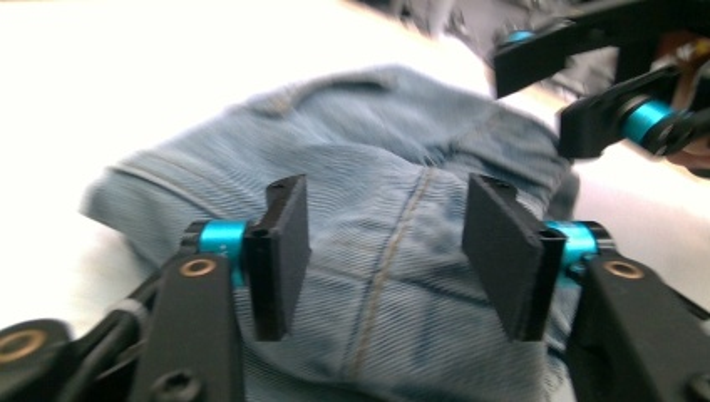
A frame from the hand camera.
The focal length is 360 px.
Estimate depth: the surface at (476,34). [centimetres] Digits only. 289.8
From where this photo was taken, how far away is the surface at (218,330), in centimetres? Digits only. 5.1
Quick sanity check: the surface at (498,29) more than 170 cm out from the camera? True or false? True.
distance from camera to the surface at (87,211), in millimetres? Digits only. 122
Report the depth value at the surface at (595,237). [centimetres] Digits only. 7.8
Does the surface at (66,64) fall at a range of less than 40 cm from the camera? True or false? True.
